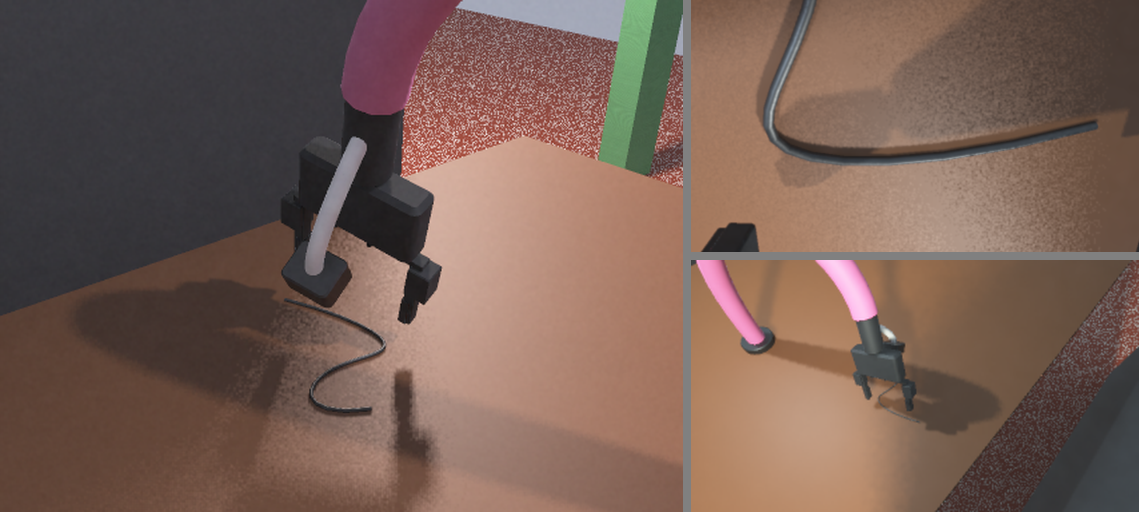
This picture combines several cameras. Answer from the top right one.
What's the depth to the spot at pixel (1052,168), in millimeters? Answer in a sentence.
The estimated depth of the spot at pixel (1052,168) from the camera is 171mm.
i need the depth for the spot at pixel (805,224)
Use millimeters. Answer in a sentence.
From the viewpoint of this photo, the spot at pixel (805,224) is 150mm away.
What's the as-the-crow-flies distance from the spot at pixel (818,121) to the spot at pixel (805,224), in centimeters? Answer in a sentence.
Between the spot at pixel (818,121) and the spot at pixel (805,224), the distance is 5.1cm.
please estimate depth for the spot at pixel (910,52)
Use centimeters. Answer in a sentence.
Along the camera's viewing axis, the spot at pixel (910,52) is 11.7cm out.
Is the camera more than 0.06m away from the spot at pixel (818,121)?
Yep.
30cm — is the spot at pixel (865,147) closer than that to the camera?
Yep.
